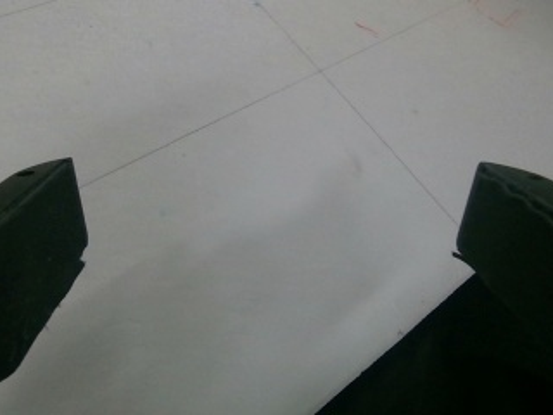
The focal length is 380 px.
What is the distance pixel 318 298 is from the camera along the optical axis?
0.132 meters

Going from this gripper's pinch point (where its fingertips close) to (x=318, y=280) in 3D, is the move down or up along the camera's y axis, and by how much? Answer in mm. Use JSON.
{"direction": "down", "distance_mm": 31}

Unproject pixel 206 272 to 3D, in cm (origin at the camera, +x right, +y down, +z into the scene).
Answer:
(-2.4, 2.2, 12.8)

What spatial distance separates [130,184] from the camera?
0.135 metres

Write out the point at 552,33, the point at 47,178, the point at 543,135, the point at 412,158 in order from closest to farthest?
1. the point at 47,178
2. the point at 412,158
3. the point at 543,135
4. the point at 552,33

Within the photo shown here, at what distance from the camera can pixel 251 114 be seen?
0.159 m

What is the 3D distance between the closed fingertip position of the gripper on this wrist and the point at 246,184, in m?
0.038

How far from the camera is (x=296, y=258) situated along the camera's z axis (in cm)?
13.7

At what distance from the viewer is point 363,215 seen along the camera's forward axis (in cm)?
15.0

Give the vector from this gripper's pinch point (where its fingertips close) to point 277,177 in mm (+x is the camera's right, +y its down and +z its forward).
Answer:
(3, -7, 42)

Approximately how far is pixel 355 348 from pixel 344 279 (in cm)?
2.4

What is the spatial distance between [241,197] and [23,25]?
4.88 inches

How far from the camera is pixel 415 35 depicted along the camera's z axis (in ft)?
0.664

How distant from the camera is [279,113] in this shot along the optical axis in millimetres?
163

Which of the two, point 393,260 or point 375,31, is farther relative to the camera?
point 375,31

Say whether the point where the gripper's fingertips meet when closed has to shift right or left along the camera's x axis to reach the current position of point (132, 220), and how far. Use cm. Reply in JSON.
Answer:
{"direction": "left", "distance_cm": 4.8}

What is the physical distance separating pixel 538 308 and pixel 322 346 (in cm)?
7.1

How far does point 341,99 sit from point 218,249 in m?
0.091

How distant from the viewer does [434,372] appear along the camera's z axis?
0.130 metres

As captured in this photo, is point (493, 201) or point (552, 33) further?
point (552, 33)

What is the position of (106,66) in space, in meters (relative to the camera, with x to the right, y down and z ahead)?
(-0.073, -0.060, 0.155)

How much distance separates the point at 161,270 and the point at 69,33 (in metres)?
0.116

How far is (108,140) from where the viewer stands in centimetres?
14.1

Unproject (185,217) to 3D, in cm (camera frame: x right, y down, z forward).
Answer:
(-3.3, 0.3, 13.5)

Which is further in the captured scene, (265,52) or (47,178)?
(265,52)

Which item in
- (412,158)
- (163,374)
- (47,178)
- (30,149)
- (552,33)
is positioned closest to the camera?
(47,178)

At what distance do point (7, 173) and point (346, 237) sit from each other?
12.5cm
